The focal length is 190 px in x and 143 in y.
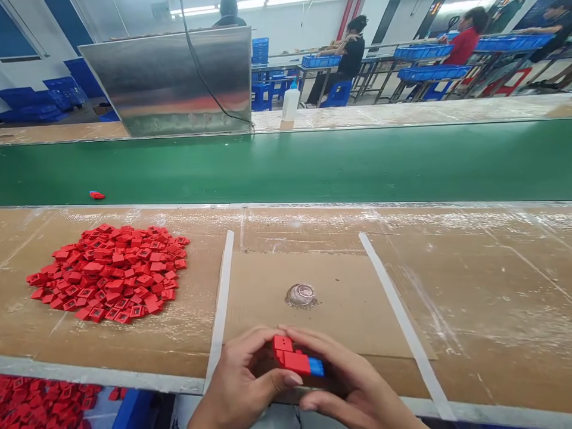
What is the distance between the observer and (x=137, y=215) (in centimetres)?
41.0

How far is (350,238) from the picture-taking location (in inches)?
17.63

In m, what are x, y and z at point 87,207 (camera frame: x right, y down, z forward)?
(-0.564, -0.028, 0.413)

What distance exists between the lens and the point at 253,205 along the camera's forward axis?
486 millimetres

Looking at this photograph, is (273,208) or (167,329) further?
(273,208)

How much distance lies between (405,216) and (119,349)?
2.086ft

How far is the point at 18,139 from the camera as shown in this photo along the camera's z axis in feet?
2.304

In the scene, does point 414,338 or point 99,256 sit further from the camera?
point 414,338

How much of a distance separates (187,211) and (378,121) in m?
1.054

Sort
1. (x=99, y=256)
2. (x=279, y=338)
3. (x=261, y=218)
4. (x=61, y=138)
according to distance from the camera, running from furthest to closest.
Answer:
(x=61, y=138) > (x=261, y=218) > (x=99, y=256) > (x=279, y=338)

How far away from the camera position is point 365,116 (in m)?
1.097

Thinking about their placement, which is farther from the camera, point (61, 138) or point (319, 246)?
point (61, 138)

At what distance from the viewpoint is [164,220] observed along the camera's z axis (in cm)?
40.8

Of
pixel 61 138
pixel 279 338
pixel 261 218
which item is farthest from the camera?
pixel 61 138

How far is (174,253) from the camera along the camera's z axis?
1.056ft

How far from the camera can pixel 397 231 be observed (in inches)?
19.01

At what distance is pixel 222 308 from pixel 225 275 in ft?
0.220

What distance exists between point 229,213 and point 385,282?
0.343m

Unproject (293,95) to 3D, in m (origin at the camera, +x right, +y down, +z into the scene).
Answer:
(0.025, -0.701, 0.916)

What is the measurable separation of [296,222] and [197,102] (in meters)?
0.938

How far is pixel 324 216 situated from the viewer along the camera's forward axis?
49.1 centimetres

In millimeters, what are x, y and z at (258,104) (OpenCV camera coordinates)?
(-477, -2417, 3234)

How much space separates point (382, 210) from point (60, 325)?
708 mm
